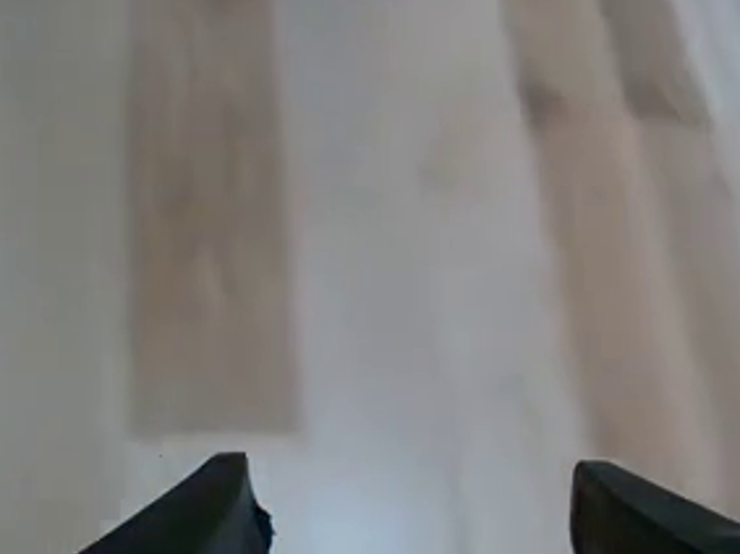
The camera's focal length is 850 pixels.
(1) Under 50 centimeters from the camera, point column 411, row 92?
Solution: yep
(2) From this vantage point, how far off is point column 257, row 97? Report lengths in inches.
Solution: 10.6
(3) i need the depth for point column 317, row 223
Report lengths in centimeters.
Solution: 25.7
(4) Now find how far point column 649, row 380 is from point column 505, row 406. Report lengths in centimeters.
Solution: 5.4
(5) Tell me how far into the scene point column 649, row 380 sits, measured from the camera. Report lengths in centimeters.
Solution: 27.3
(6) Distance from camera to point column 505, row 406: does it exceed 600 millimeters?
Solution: nope
